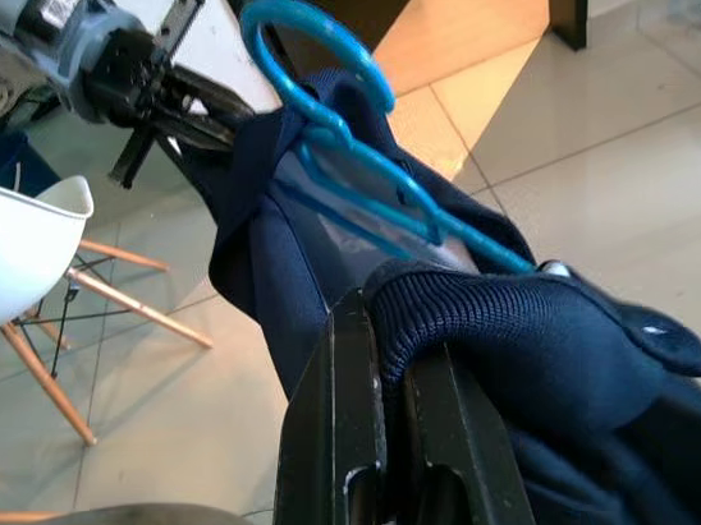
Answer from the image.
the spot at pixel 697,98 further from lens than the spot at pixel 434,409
Yes
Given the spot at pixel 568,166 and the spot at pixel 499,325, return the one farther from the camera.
The spot at pixel 568,166
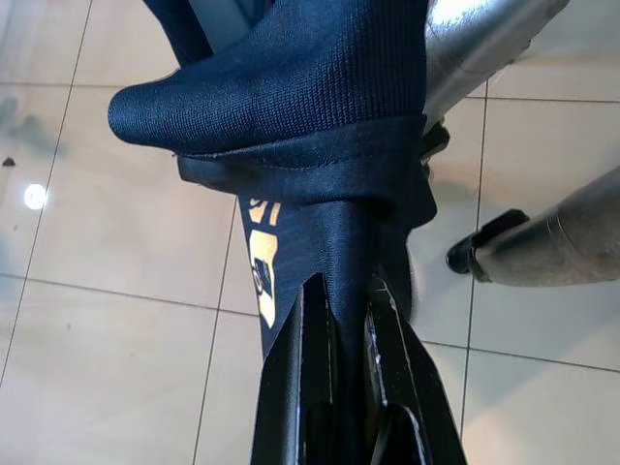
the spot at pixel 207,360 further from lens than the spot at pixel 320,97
Yes
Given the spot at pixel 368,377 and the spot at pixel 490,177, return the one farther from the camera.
The spot at pixel 490,177
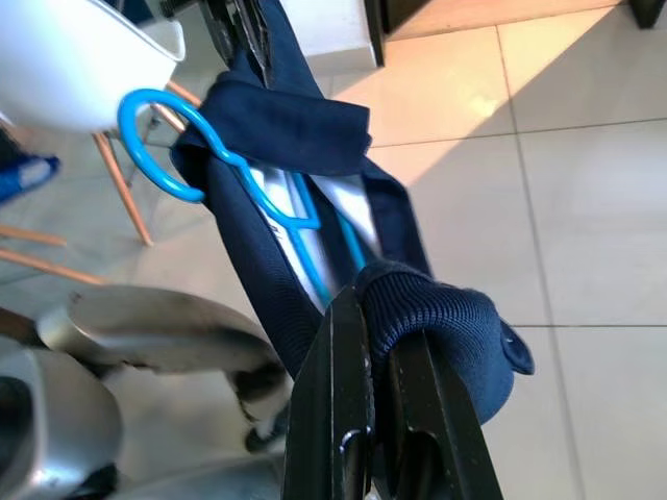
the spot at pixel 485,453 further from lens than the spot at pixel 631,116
No
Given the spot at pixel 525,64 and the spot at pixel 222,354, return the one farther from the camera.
The spot at pixel 525,64
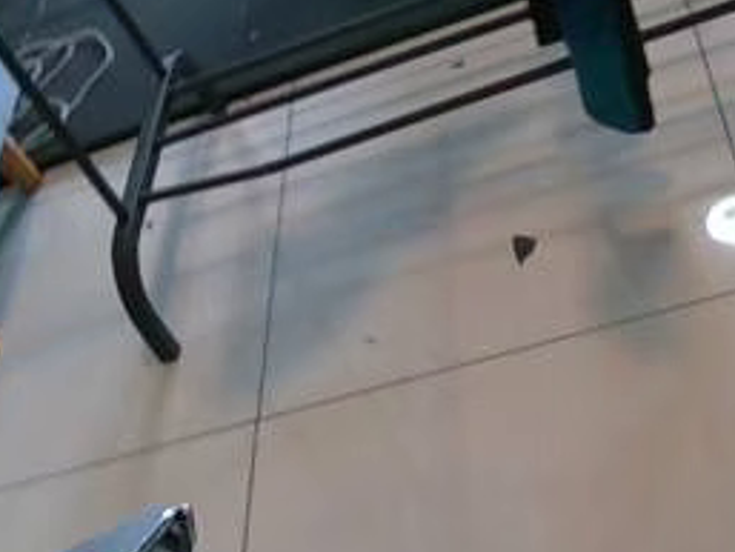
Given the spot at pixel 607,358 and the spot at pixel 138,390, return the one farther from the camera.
The spot at pixel 138,390
